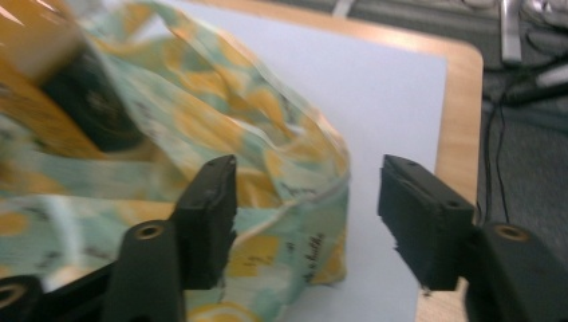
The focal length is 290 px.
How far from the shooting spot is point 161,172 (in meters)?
0.184

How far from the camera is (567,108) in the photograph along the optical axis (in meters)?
1.113

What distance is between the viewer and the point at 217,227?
71 millimetres

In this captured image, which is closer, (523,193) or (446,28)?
(523,193)

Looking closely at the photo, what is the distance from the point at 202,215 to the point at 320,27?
1.146 ft

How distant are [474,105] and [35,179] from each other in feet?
1.212

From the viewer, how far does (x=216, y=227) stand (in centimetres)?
7.1

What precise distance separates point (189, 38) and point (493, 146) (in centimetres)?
115.2

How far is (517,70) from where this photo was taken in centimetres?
120.5

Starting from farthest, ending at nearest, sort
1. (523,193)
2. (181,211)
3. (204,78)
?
1. (523,193)
2. (204,78)
3. (181,211)

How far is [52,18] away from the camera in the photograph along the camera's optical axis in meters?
0.131

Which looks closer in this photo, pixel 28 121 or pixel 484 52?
pixel 28 121

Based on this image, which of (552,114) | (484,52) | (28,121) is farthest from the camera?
(484,52)

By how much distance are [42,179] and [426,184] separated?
213 mm

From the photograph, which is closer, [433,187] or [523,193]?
[433,187]

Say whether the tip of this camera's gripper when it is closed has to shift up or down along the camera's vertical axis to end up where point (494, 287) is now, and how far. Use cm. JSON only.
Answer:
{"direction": "down", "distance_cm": 1.8}

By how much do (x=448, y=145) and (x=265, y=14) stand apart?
0.271m

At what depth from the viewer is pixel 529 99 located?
1.047m

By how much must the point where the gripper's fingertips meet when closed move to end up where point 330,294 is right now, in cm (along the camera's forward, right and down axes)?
(7.2, 2.1, 7.8)

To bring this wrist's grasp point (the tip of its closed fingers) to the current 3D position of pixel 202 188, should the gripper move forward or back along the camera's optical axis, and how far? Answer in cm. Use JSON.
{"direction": "back", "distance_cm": 3.8}

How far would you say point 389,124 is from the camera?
0.254m

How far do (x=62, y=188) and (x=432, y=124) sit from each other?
0.283 meters

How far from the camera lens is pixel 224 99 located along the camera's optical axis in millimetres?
210

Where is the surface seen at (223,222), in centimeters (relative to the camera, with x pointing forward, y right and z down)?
(7.5, -1.6, 1.6)

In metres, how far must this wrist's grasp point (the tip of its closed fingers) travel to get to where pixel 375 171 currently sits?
0.133

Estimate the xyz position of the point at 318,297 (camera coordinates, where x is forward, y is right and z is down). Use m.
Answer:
(0.184, 0.022, 0.086)

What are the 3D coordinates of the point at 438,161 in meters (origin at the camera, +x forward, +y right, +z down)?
(0.253, 0.135, 0.001)
